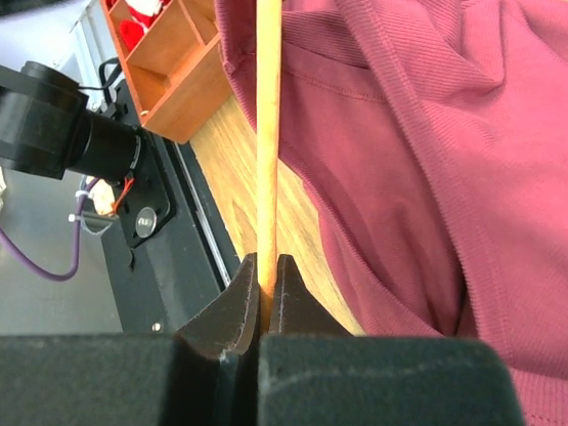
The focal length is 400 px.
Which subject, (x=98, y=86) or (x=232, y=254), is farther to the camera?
(x=98, y=86)

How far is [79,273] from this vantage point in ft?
1.487

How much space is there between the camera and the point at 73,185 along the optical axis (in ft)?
1.646

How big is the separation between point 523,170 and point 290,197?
16.7 cm

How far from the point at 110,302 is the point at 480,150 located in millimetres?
372

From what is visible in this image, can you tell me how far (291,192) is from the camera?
1.006 feet

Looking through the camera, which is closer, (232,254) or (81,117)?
(232,254)

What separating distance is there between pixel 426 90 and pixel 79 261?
0.421 m

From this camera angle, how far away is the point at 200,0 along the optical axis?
0.368 metres

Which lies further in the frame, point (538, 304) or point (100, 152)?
point (100, 152)

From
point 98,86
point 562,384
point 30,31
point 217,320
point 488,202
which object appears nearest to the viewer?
point 217,320

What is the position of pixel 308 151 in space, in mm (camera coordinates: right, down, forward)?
(14, -36, 234)

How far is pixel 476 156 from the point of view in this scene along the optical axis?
0.178 metres

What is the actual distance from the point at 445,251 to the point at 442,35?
0.352 feet

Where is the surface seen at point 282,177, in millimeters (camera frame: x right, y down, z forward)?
(-1, -27, 314)

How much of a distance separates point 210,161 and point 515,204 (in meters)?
0.260

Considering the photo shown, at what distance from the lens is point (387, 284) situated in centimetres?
22.2

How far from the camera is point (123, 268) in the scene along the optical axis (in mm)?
407

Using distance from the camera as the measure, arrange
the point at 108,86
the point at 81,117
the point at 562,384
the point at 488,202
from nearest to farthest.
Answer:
the point at 562,384
the point at 488,202
the point at 81,117
the point at 108,86

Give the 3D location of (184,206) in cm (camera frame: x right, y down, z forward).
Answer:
(-9.2, -0.6, 37.4)

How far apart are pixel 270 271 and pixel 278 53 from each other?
0.058 m

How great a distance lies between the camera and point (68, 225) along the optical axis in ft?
1.603

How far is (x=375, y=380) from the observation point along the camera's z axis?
0.103ft
